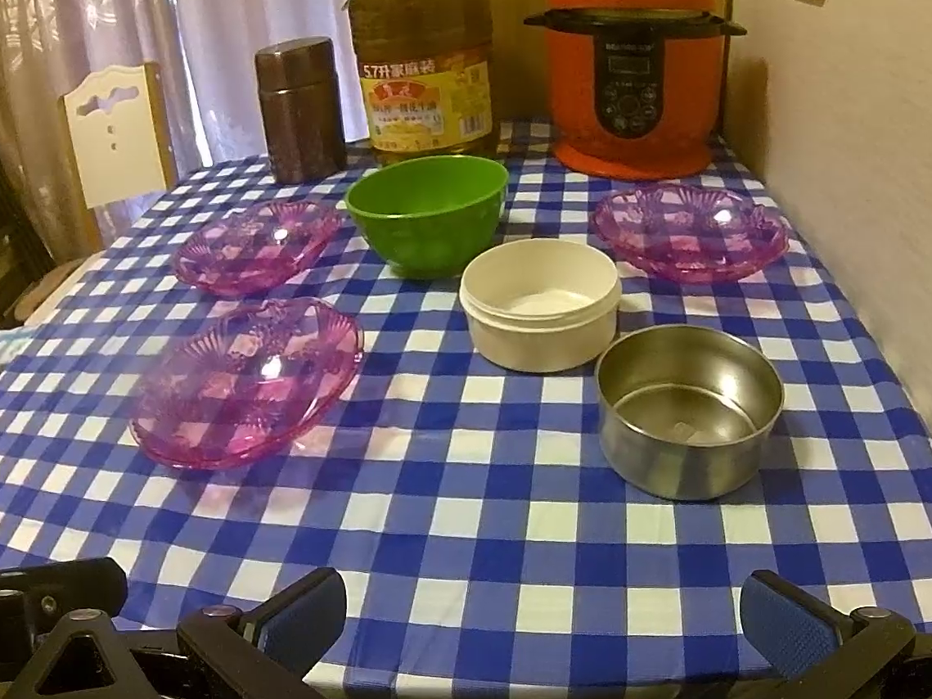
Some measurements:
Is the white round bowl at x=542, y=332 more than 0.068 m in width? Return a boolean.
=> true
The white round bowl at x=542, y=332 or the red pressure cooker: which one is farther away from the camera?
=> the red pressure cooker
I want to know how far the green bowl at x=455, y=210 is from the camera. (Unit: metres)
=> 0.461 m
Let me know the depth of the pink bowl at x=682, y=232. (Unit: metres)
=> 0.564 m
